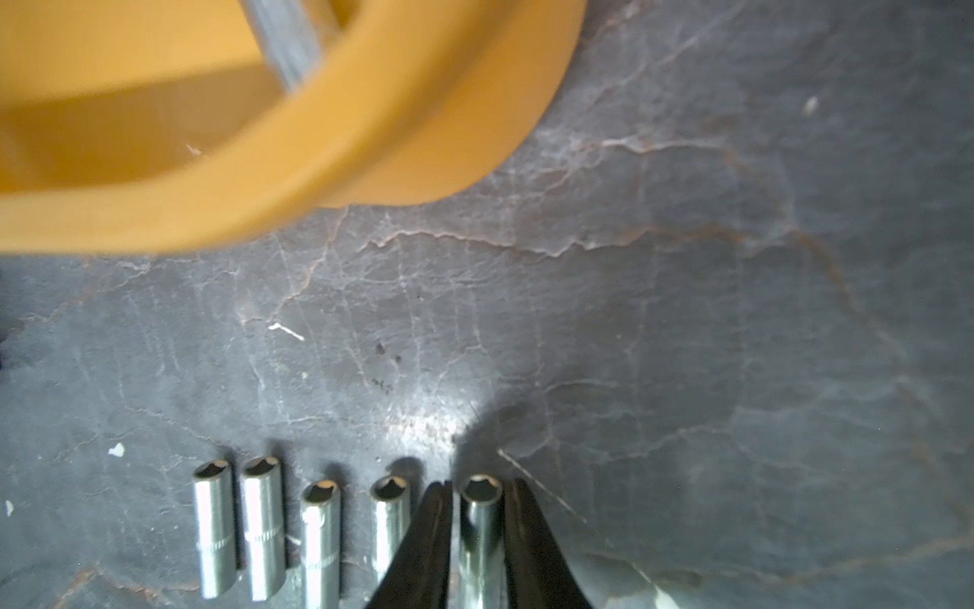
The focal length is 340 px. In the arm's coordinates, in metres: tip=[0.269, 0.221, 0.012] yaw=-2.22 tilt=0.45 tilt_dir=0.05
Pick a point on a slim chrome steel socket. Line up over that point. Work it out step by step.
Slim chrome steel socket: pixel (480, 538)
Where the gripper would land: (479, 498)
Gap right in the picture ≈ 0.004 m
Gap up in the picture ≈ 0.001 m
Picture right, in the arm's axes = (cos(yaw), sin(yaw)) = (cos(-2.22), sin(-2.22)) = (-0.605, -0.797)
Picture up, in the arm's axes = (-sin(yaw), cos(yaw)) = (0.797, -0.605)
Move = gap right · picture right + gap up · picture up = 0.004 · (-0.605, -0.797) + 0.001 · (0.797, -0.605) = (-0.002, -0.004) m
Goal = tip + move = (0.269, 0.221) + (-0.002, -0.004) = (0.267, 0.217) m
Length of the move = √((-0.002)² + (-0.004)²) = 0.004 m
Lined up before the move (within 0.02 m)? 0.004 < 0.02, so yes
